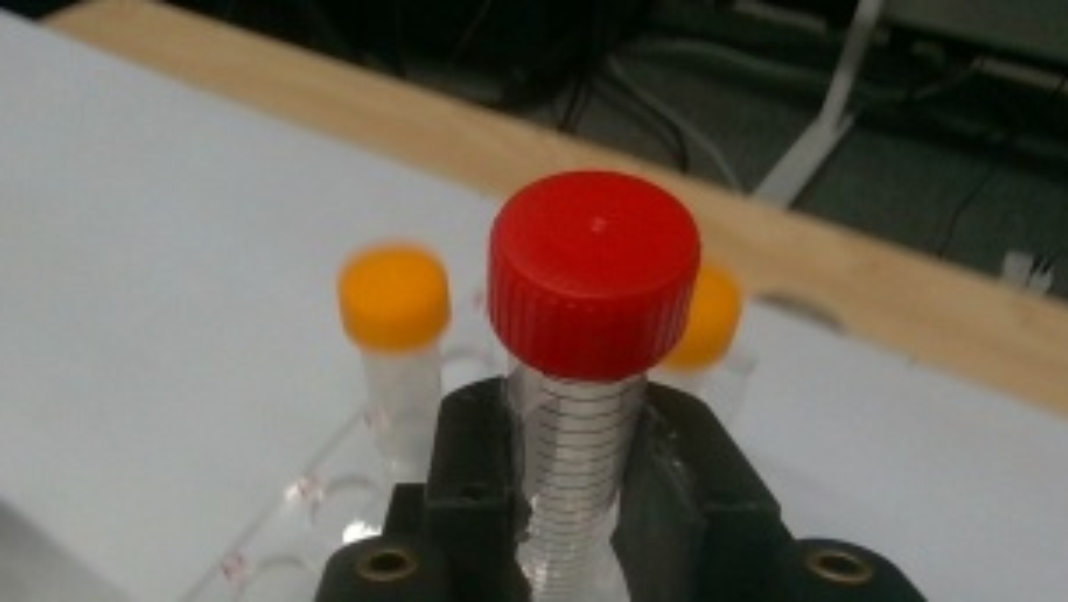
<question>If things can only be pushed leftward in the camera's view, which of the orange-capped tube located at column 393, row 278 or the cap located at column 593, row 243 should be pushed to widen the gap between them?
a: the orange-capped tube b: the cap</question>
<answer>a</answer>
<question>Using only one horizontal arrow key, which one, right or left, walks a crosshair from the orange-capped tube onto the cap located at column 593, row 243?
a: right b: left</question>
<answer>a</answer>
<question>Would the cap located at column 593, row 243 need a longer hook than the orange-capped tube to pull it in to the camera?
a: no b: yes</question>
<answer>a</answer>
